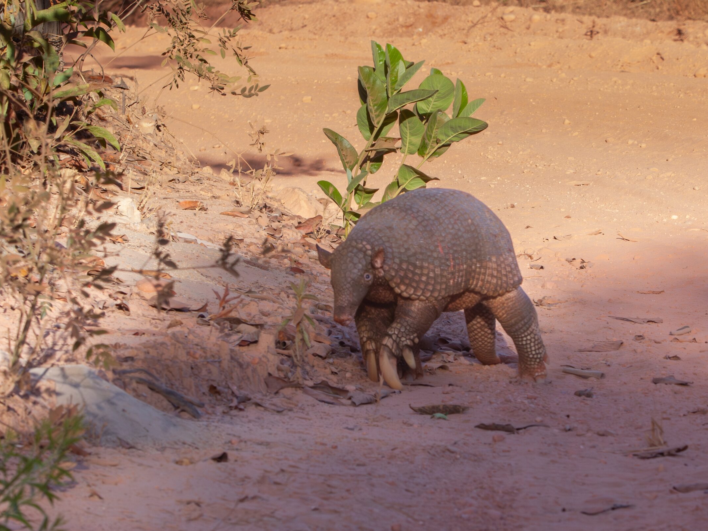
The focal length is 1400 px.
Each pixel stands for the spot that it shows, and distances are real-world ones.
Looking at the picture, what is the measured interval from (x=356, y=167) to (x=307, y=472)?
24.9 ft

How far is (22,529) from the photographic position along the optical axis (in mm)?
4083

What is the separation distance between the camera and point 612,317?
10.9 metres

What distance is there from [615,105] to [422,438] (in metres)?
18.1

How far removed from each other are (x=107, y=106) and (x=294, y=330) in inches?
247

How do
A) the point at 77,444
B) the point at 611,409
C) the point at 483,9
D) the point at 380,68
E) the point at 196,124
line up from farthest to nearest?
the point at 483,9 > the point at 196,124 > the point at 380,68 > the point at 611,409 > the point at 77,444

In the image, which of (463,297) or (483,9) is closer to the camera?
(463,297)

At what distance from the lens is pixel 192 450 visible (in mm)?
5579

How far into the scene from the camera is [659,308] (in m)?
11.2

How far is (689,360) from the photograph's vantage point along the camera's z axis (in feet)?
28.6

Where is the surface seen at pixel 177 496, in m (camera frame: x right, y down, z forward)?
(-0.60, 0.79, 4.75)

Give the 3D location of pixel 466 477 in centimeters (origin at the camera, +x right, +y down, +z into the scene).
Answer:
(45, 85, 560)

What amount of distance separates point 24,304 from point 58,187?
80cm

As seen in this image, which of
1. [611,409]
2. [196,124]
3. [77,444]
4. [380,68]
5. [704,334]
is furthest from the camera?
[196,124]

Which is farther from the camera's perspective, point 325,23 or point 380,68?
point 325,23

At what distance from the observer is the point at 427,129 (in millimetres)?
11929

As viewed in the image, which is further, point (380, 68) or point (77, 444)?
point (380, 68)

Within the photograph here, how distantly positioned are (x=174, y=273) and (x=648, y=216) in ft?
25.8

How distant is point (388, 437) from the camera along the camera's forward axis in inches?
254

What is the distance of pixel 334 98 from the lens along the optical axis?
26.2 metres

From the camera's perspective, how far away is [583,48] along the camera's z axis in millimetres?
28668

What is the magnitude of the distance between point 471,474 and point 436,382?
2.92 m

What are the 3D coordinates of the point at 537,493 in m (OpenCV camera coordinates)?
(0.70, 0.87, 5.34)
